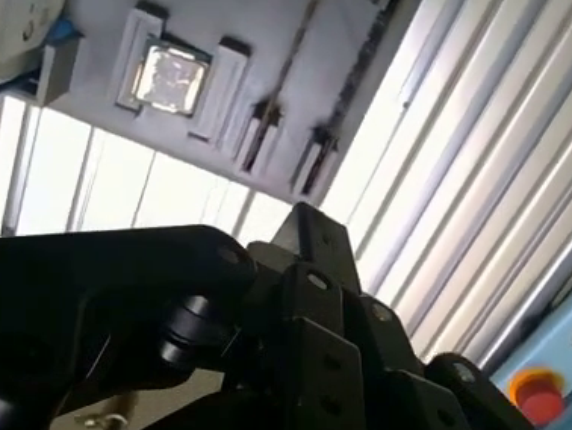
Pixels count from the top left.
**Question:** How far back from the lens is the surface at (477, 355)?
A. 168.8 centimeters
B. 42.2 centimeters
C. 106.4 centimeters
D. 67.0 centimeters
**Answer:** B

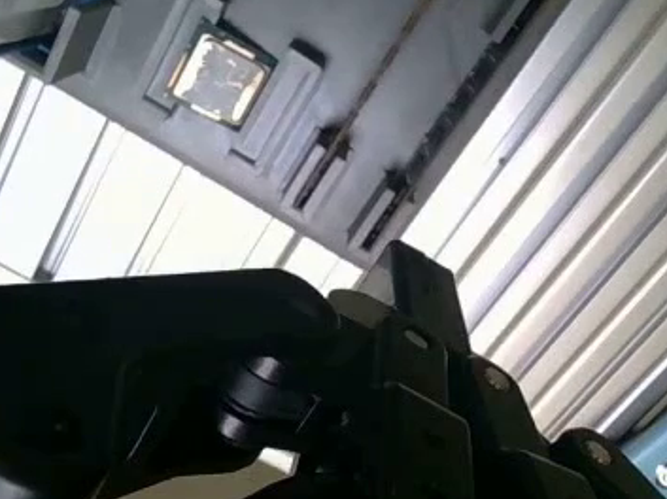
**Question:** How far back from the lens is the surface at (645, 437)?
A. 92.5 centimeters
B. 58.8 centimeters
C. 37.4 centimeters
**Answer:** C

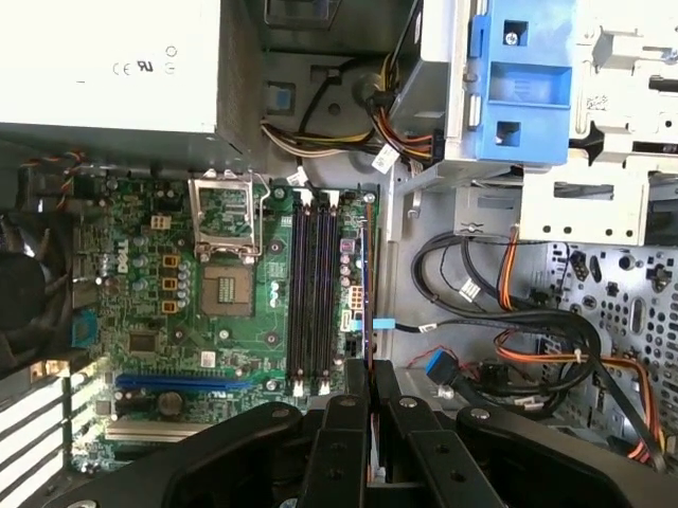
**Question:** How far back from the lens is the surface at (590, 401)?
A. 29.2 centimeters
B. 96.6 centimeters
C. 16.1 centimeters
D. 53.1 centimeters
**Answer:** A

